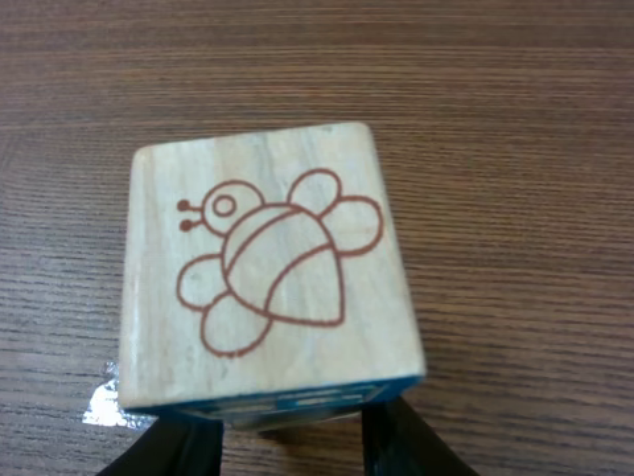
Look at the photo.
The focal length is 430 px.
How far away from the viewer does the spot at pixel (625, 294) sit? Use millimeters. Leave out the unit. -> 136
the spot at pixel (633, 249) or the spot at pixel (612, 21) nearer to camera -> spot at pixel (633, 249)
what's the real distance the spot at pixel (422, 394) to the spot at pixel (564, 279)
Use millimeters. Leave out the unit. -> 59
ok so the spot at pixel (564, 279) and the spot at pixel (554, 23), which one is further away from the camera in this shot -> spot at pixel (554, 23)
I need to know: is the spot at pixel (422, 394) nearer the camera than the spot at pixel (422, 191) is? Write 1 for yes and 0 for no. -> 1
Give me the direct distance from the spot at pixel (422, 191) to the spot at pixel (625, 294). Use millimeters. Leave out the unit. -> 69
